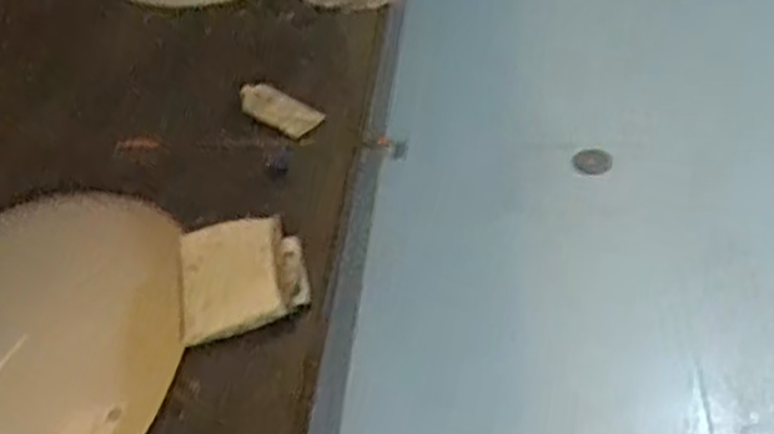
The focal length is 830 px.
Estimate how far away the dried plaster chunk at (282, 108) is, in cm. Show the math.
Endpoints: (240, 88), (315, 127)
Real size: about 9.1 cm
Apparent size = sqrt((315 - 240)^2 + (127 - 88)^2) = 85 px
Depth = focal length * real size / apparent size = 830 * 9.1 / 85 = 88.9 cm
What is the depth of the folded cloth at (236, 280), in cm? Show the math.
Endpoints: (181, 285), (309, 286)
Real size: about 11.2 cm
Apparent size = sqrt((309 - 181)^2 + (286 - 285)^2) = 128 px
Depth = focal length * real size / apparent size = 830 * 11.2 / 128 = 72.6 cm
